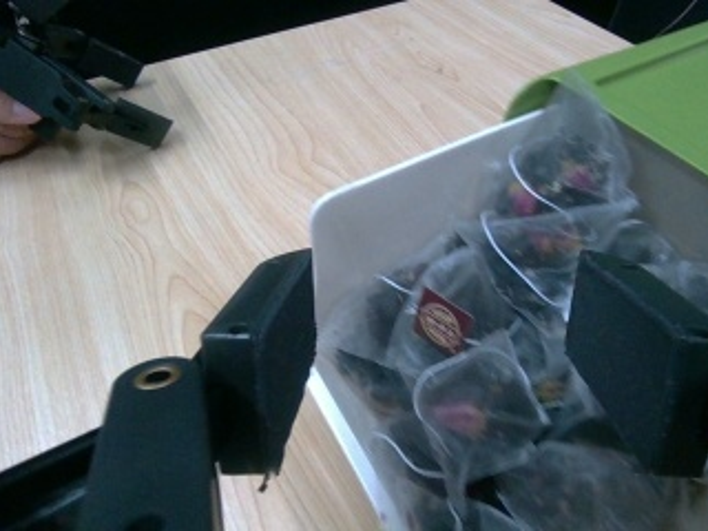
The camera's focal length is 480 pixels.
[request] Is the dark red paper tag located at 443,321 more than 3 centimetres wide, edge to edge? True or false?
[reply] False.
